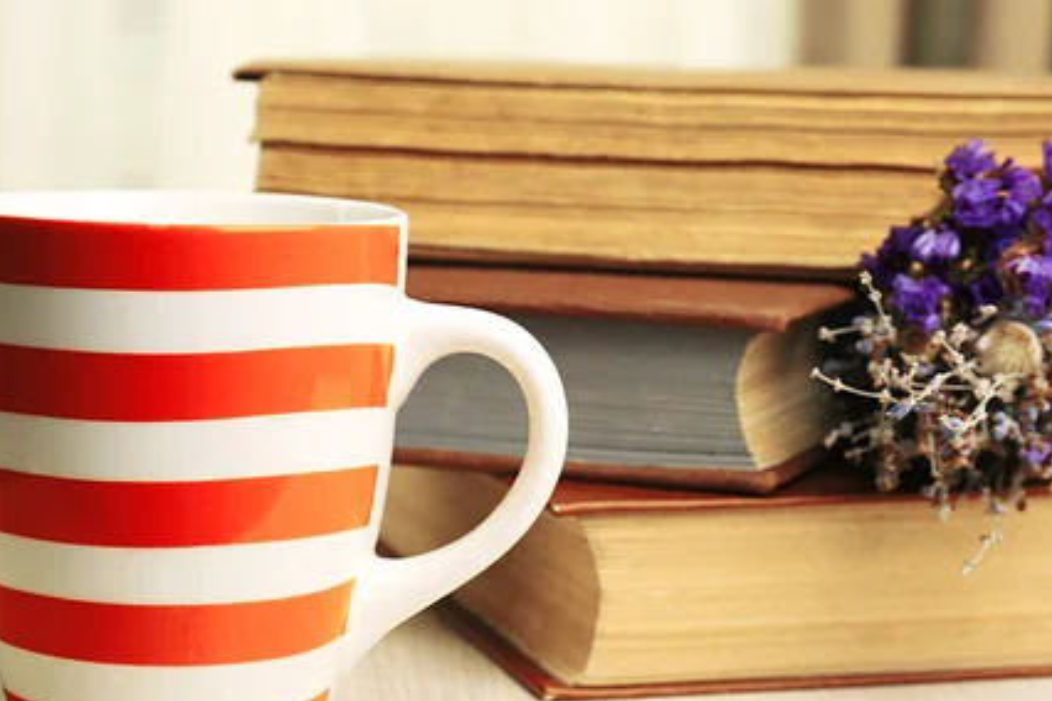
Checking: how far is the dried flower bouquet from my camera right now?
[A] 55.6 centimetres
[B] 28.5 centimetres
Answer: A
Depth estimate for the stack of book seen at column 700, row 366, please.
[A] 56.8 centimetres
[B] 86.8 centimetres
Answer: A
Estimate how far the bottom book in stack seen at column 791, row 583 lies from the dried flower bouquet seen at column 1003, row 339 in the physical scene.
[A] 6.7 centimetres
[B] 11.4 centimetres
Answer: A
